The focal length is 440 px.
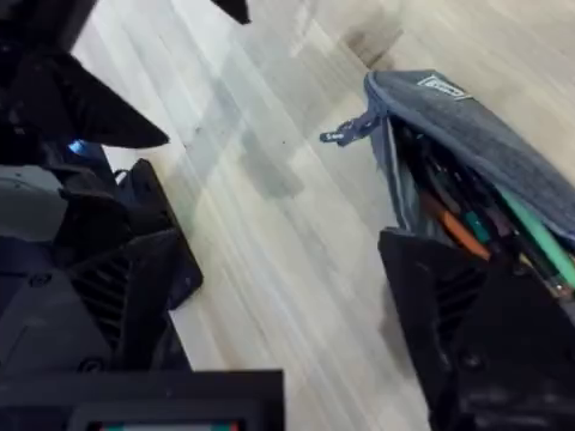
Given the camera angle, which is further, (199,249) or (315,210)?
(199,249)

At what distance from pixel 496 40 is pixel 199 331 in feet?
1.361

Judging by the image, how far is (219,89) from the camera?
0.531 m

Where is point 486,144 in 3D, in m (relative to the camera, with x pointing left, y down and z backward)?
(-0.124, -0.044, -0.275)

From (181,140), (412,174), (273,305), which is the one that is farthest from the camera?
(181,140)

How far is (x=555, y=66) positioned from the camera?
336mm

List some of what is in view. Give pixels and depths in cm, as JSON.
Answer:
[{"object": "bag", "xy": [512, 168], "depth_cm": 26.4}, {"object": "label", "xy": [442, 85], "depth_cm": 34.0}]

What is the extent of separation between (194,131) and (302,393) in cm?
33.1

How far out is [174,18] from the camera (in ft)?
1.954

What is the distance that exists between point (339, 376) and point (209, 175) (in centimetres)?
27.0

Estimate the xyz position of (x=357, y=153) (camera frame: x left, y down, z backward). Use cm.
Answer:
(-6.7, -5.9, -41.9)

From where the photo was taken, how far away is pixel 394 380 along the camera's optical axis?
1.234ft

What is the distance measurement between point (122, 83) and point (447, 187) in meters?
0.517

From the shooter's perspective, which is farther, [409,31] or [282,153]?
[282,153]

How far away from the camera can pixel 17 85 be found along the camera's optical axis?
0.281 meters

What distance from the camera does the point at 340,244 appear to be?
41.9 centimetres

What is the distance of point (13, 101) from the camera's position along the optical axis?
0.286m

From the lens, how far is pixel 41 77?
27.5 cm
